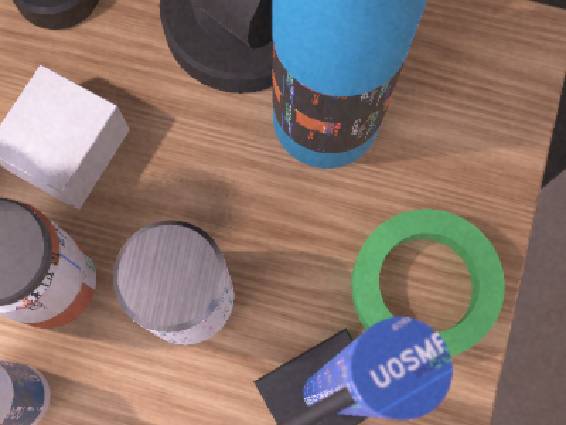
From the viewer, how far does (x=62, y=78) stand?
612 millimetres

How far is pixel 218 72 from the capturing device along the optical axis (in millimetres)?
637

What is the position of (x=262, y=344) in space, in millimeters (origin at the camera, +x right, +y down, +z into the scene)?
(-16, 102, 621)

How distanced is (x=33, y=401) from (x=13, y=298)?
11.0 centimetres

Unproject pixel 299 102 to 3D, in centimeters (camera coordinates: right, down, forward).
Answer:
(1.1, -7.3, 53.8)

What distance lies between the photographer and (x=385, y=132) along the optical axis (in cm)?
66.3

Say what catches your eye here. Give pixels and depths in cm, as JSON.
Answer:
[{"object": "jar", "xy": [16, 264], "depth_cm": 49.8}, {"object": "box", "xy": [58, 136], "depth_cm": 60.2}]

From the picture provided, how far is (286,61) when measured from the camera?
0.496 m

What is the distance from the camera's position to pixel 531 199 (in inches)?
25.61

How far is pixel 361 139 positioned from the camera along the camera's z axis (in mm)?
603

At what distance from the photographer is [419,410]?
0.222m

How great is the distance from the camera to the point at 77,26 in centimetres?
68.2
